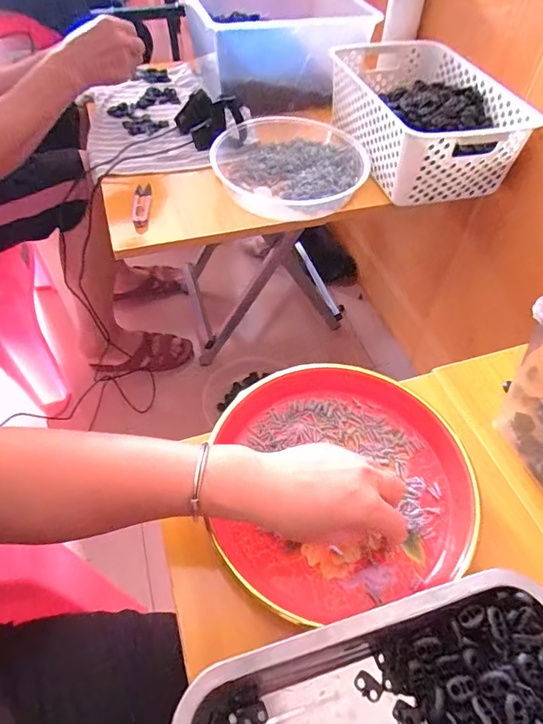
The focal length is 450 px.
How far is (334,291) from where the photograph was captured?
4.482 feet

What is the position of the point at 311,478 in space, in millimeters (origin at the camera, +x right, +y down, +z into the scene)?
(27, 79, 303)

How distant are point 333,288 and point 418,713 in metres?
1.172

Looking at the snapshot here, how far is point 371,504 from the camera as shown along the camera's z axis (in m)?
0.301

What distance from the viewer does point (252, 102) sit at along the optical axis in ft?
2.970

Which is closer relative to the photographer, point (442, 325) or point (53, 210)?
point (53, 210)

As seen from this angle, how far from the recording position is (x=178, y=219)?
2.825ft

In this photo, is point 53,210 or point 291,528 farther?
point 53,210

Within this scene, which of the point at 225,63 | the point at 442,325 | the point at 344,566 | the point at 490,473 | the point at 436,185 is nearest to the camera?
the point at 344,566

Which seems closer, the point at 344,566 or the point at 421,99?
the point at 344,566

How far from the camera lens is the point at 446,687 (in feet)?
0.959

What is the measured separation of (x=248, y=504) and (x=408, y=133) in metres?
0.582

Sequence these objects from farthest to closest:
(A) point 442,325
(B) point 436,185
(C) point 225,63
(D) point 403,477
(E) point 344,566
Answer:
1. (A) point 442,325
2. (C) point 225,63
3. (B) point 436,185
4. (D) point 403,477
5. (E) point 344,566

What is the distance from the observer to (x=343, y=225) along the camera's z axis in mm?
1277

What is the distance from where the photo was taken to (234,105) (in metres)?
0.838

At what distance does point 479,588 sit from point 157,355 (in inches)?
35.82

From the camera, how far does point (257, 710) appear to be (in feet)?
0.966

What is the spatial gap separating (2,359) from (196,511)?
31.49 inches

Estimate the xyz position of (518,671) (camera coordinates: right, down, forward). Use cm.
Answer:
(15.7, 19.7, 28.6)

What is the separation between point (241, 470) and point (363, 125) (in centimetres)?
70.0

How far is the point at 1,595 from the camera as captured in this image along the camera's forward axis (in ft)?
1.190

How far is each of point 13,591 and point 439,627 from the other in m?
0.330

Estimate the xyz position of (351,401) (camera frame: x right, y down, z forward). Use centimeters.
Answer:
(8.0, 3.9, 44.4)
